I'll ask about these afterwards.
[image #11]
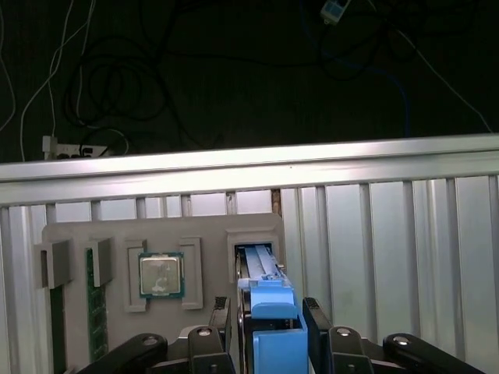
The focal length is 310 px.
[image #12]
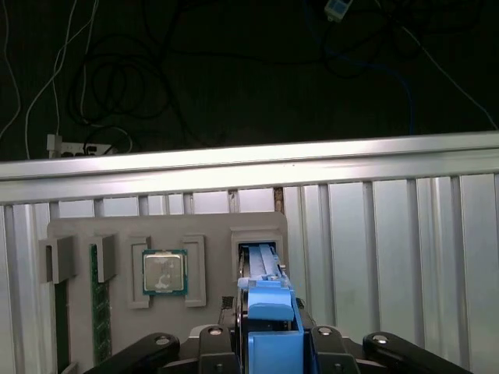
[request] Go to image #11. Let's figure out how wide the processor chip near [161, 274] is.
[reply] 36 mm
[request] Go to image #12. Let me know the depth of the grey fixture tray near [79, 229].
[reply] 264 mm
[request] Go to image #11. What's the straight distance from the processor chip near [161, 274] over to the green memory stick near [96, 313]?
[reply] 59 mm
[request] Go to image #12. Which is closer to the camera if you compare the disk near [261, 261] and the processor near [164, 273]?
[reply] the disk
